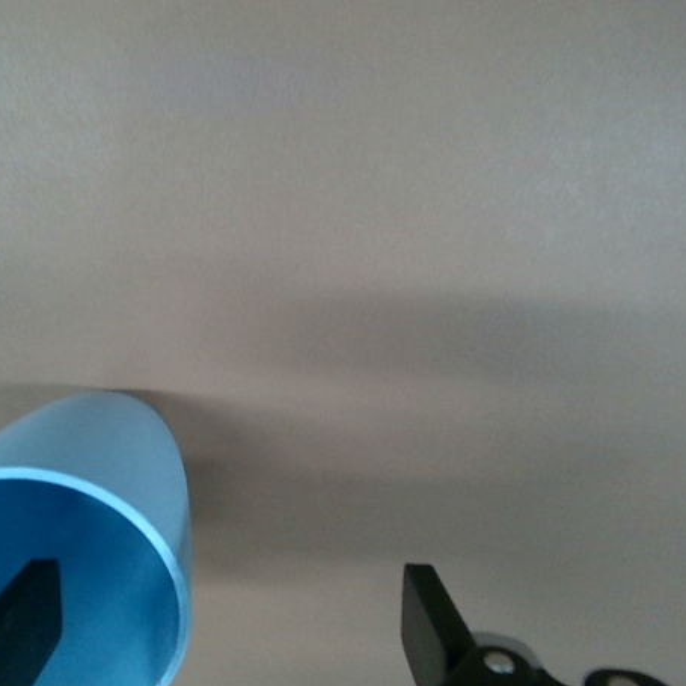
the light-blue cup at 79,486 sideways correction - Left: 1.4 inches.
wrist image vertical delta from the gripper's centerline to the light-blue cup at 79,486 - Up: 1.4 inches.
